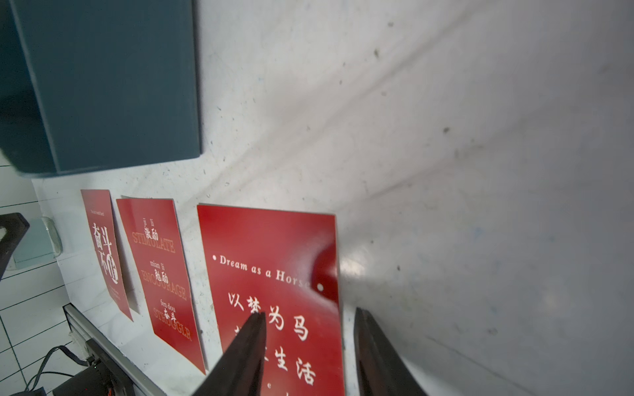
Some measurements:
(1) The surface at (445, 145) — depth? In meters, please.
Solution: 0.068
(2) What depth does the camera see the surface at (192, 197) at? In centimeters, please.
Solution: 14.7
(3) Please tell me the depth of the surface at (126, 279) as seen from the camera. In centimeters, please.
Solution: 25.0
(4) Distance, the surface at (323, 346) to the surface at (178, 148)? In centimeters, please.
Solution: 12.0
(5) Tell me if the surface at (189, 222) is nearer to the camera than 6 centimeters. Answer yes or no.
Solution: no
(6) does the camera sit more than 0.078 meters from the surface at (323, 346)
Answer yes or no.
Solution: yes
